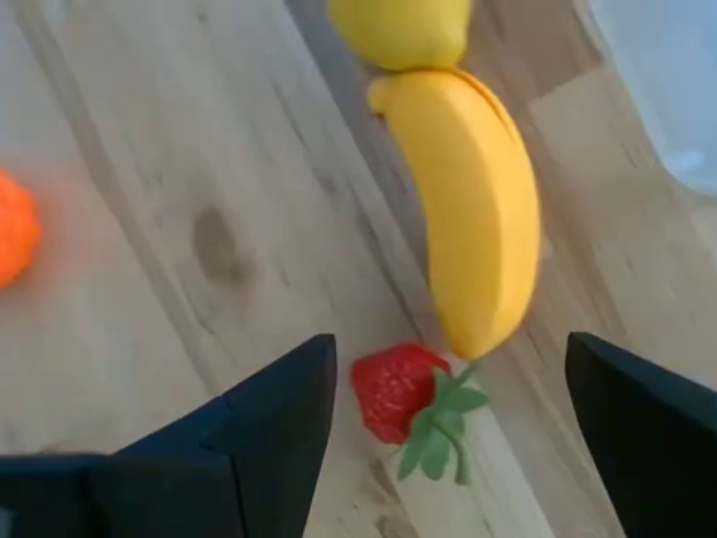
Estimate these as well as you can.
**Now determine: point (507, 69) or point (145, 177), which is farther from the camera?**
Looking at point (507, 69) and point (145, 177), the one further back is point (145, 177).

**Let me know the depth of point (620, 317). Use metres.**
From the look of it, point (620, 317) is 0.155 m from the camera.

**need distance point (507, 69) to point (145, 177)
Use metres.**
The actual distance between point (507, 69) and point (145, 177) is close to 0.141 m.

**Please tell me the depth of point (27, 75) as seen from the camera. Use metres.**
Point (27, 75) lies at roughly 0.207 m from the camera.

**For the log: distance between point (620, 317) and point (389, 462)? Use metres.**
As the crow flies, point (620, 317) to point (389, 462) is 0.096 m.

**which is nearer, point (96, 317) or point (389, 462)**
Of point (96, 317) and point (389, 462), the shallower in depth is point (389, 462).

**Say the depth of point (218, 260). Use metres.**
The scene depth at point (218, 260) is 0.189 m.

